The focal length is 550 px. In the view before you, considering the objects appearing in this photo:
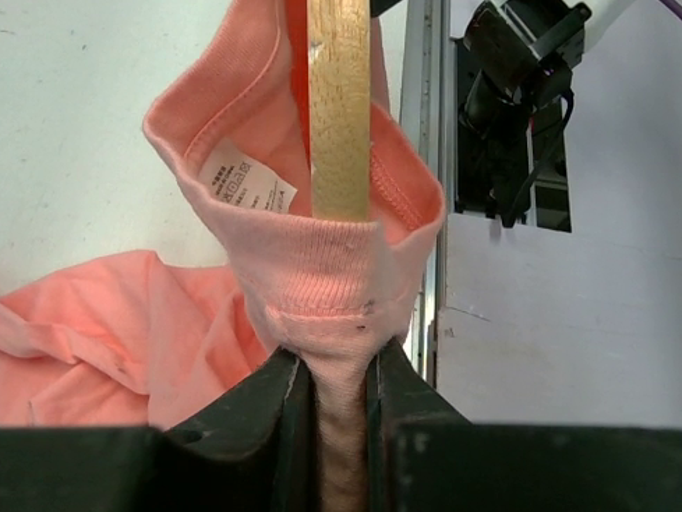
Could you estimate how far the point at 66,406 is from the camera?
378mm

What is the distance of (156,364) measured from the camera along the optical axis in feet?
1.25

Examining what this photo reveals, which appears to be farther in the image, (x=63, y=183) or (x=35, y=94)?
(x=35, y=94)

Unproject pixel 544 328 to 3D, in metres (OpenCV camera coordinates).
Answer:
(0.175, 0.062, 0.458)

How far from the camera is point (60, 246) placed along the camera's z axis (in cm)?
44.4

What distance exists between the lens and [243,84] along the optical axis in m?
0.18

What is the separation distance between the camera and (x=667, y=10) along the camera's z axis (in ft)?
2.10

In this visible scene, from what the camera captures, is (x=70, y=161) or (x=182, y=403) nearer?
(x=182, y=403)

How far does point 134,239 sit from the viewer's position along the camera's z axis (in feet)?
1.49

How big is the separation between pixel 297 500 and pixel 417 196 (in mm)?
94

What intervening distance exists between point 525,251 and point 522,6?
0.663 feet

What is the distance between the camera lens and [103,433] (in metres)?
0.04

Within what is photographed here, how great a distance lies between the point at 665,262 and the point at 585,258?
8.4 centimetres

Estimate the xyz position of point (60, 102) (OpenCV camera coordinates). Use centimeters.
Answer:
(-24.7, -13.5, 49.8)

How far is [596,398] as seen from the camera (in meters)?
0.44

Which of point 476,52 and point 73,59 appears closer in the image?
point 476,52

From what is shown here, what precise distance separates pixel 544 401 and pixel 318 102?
15.67 inches

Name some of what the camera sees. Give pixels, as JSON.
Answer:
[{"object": "wooden hanger", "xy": [339, 76]}]
